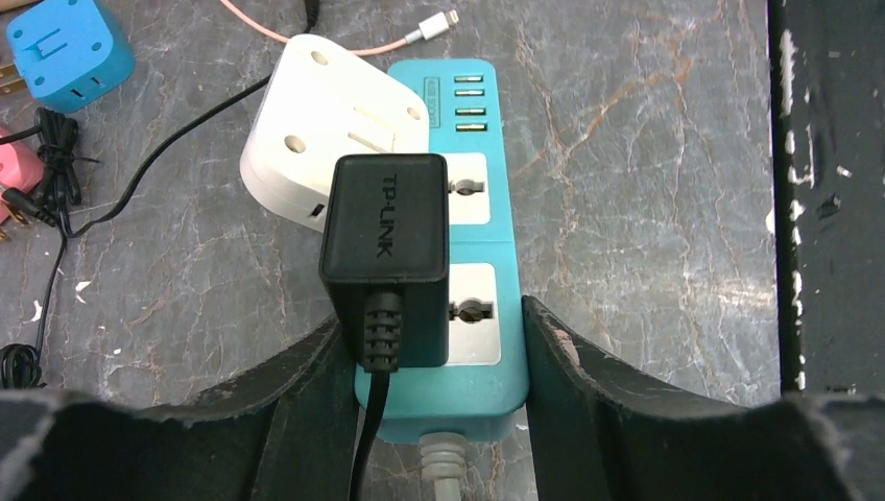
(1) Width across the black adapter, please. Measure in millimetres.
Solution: 25
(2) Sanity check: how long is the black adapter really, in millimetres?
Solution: 47
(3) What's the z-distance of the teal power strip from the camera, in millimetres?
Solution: 123
